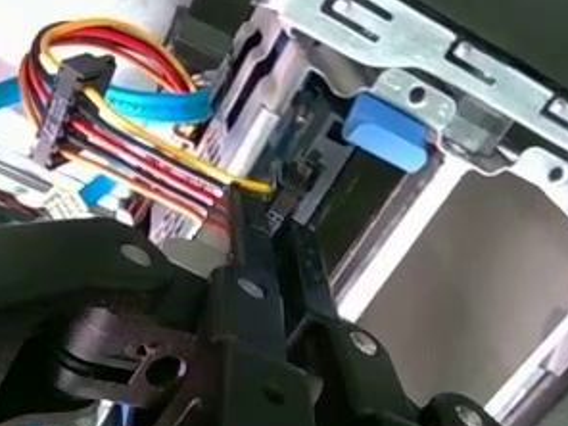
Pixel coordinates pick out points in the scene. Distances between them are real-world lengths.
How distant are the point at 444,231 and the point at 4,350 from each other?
21.0 centimetres

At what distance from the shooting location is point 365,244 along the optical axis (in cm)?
17.3

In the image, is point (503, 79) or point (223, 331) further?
point (503, 79)

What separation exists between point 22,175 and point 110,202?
6.5 cm

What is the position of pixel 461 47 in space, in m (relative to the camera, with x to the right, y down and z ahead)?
(0.030, -0.028, 0.139)

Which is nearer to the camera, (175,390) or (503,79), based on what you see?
(175,390)

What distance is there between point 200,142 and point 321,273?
8.1 centimetres

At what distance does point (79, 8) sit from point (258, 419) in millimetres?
242

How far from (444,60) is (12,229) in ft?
0.267

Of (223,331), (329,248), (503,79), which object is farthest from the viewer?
(329,248)

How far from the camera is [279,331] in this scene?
115mm

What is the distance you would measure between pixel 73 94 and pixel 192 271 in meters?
0.048

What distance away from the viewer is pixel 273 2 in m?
0.133

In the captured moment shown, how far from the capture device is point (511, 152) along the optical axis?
0.538ft

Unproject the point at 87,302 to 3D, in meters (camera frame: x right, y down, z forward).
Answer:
(-0.026, 0.012, 0.099)

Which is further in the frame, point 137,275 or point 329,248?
point 329,248

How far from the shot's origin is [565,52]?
0.455ft

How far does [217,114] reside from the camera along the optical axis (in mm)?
213

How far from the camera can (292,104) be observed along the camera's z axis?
16.5 centimetres

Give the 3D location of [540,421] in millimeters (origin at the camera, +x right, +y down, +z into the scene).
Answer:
(58, 48, 176)

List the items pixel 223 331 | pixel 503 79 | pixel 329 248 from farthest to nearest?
pixel 329 248
pixel 503 79
pixel 223 331

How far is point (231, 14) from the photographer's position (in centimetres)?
13.2

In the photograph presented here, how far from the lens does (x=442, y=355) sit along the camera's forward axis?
246 millimetres
